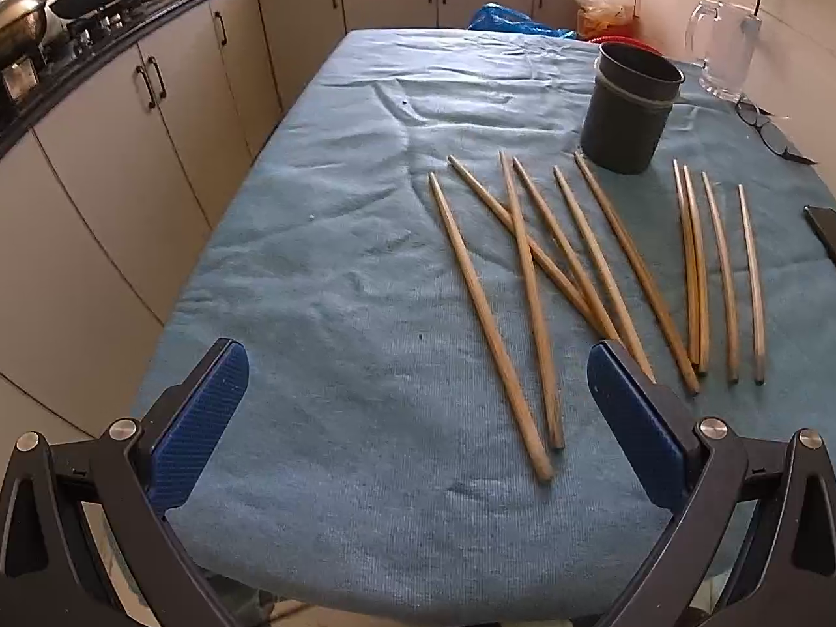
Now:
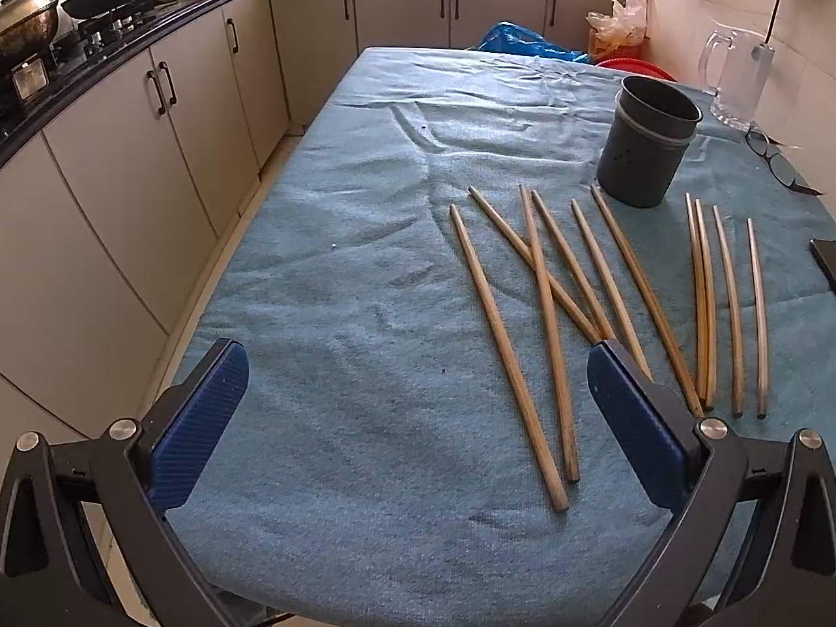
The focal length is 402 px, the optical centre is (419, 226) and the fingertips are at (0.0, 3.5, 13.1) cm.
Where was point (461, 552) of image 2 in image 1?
[438, 525]
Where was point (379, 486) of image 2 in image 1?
[354, 456]
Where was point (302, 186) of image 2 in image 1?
[282, 163]
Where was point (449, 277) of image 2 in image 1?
[427, 244]
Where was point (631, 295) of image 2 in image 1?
[617, 260]
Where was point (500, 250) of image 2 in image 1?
[480, 216]
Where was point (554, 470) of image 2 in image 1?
[537, 438]
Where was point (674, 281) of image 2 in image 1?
[662, 247]
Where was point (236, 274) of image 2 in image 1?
[216, 250]
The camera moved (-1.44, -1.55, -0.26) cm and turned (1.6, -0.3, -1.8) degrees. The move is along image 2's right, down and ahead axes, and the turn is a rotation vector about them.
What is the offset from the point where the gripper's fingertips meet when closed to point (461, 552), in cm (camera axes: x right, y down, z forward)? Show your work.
Match in image 1: (438, 525)
Lens distortion: too large to triangulate
Depth ≈ 14.5 cm
Right of the camera ≈ 2.0 cm
Down from the camera ≈ 15.7 cm
From the fingertips = (right, down, depth) - fingertips = (2.0, 15.7, 14.5) - (0.0, 3.5, 13.1) = (2.0, 12.2, 1.4) cm
Between the fingers? no
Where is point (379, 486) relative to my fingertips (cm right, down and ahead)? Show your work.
Match in image 1: (354, 456)
Lens distortion: too large to triangulate
Depth ≈ 17.2 cm
Right of the camera ≈ -2.0 cm
Down from the camera ≈ 13.2 cm
From the fingertips = (right, down, depth) - fingertips = (-2.0, 13.2, 17.2) - (0.0, 3.5, 13.1) = (-2.0, 9.7, 4.1) cm
Between the fingers? no
